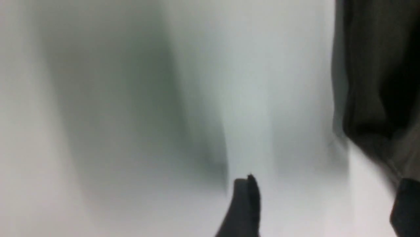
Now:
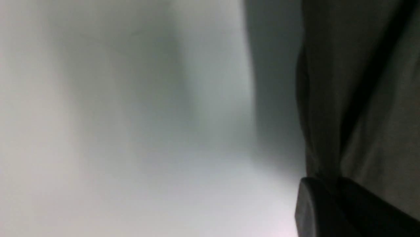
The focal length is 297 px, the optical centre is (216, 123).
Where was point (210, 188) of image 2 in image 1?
[245, 161]
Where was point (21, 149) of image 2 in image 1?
[45, 107]
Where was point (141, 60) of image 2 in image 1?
[183, 14]
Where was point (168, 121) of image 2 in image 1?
[206, 84]
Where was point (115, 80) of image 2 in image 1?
[153, 35]
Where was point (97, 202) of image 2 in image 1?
[124, 172]
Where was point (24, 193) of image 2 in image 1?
[43, 157]
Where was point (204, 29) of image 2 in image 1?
out of view
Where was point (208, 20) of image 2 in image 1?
out of view
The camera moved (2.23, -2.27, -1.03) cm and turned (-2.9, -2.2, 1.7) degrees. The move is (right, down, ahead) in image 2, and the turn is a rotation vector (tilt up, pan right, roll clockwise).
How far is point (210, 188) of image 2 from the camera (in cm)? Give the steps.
Match in image 1: (245, 161)
Lens distortion: small
Without the rotation = (245, 161) rotated by (2.9, 2.2, -1.7) degrees = (257, 145)
Parallax in x = 257 - 210 = 47 px
Pixels from centre = 257 - 216 = 41 px
Depth = (focal length * move right - pixels from centre * move ahead) / parallax = (297 * 2.23 - 41 * (-1.03)) / 47 = (662.31 - (-42.23)) / 47 = 704.54 / 47 = 15.0 cm
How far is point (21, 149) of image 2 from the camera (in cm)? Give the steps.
Match in image 1: (45, 107)
Lens distortion: small
Without the rotation = (45, 107) rotated by (2.9, 2.2, -1.7) degrees = (59, 97)
Parallax in y = 97 - 149 = -52 px
Pixels from centre = 97 - 123 = -26 px
Depth = (focal length * move down - pixels from centre * move ahead) / parallax = (297 * (-2.27) - (-26) * (-1.03)) / (-52) = (-674.19 - 26.78) / (-52) = -700.97 / (-52) = 13.5 cm
